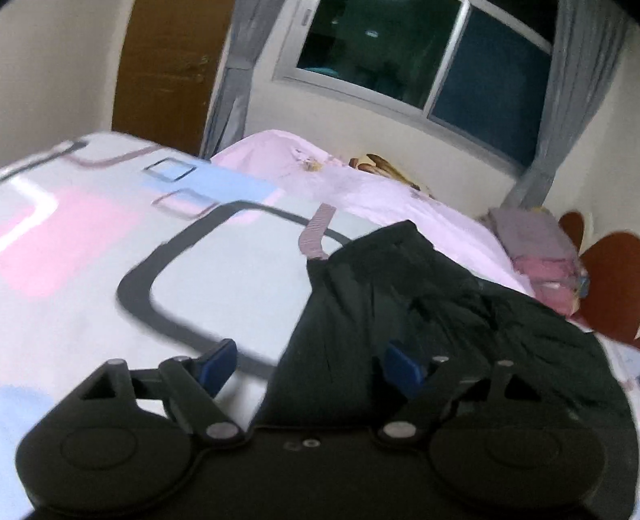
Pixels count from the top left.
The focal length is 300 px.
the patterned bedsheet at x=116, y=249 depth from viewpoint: 265 mm.
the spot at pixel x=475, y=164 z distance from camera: 1559 mm.
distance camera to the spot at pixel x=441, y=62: 1335 mm.
